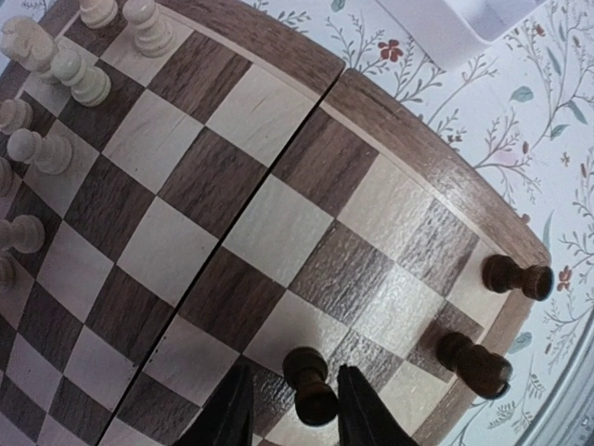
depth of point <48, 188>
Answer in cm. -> 10.1 cm
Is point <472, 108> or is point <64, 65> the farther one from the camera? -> point <472, 108>
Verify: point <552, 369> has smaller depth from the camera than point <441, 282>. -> no
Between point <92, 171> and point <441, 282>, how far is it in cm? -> 14.5 cm
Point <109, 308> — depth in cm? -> 10.4 cm
